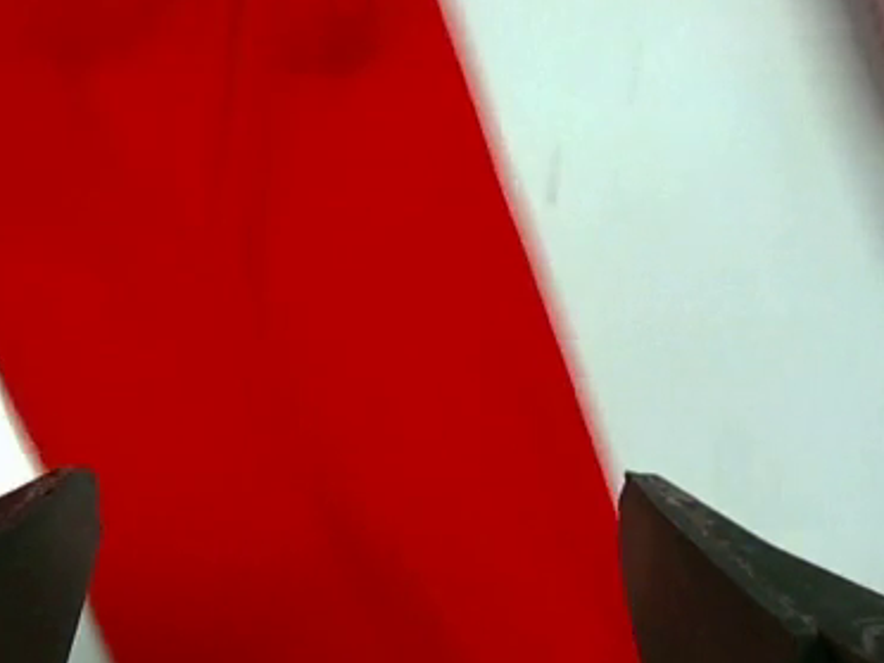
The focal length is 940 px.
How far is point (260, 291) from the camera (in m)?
0.353
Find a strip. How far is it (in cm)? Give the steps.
Position in the image: (283, 355)
Opposite edges: (35, 444), (533, 270)
Apparent size = √((533 - 35)² + (444 - 270)²) = 528 px
Real size ≈ 21.3 cm
Distance = focal length × real size / apparent size = 940 × 21.3 / 528 = 37.9 cm
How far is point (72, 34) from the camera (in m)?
0.335
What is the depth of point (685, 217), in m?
0.443
